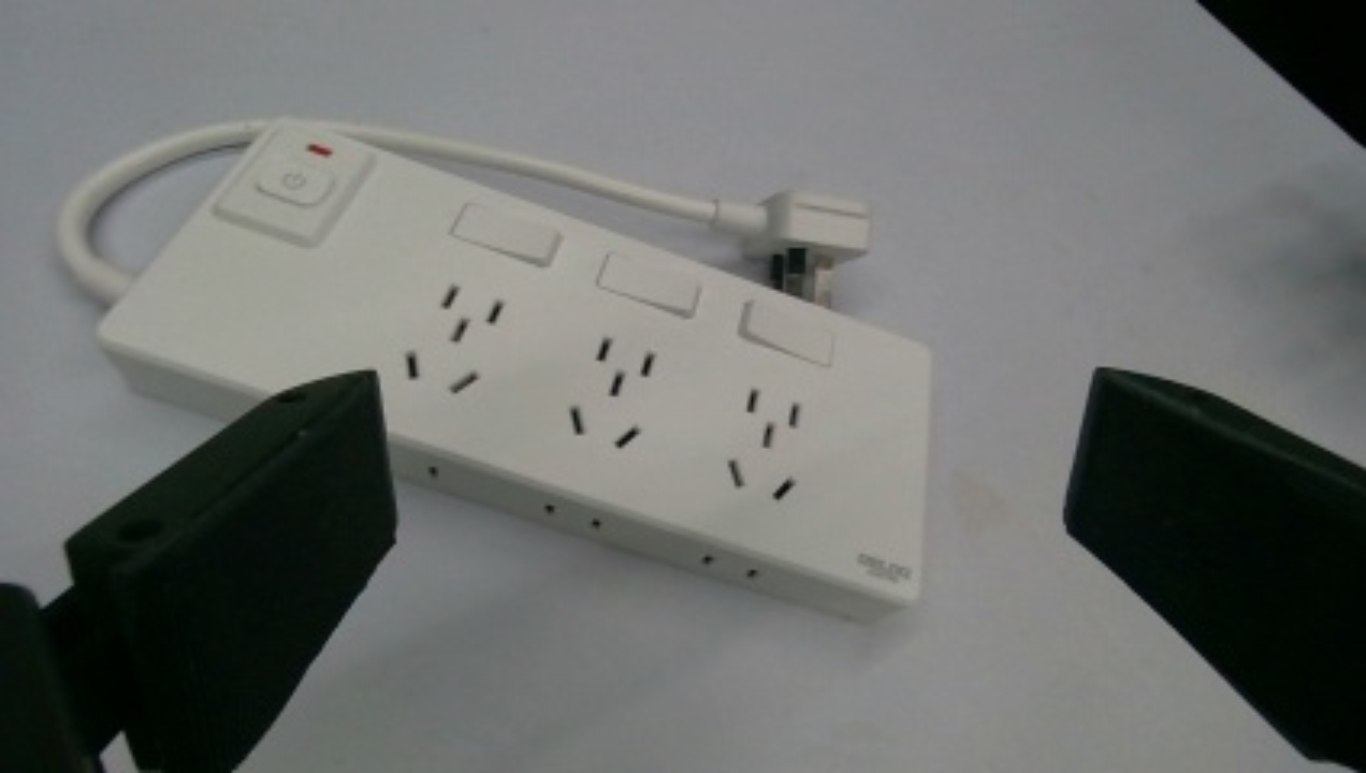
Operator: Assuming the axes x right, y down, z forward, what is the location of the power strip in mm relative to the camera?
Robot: (-38, 1, 183)
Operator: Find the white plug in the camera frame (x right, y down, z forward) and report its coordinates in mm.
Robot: (41, -50, 223)
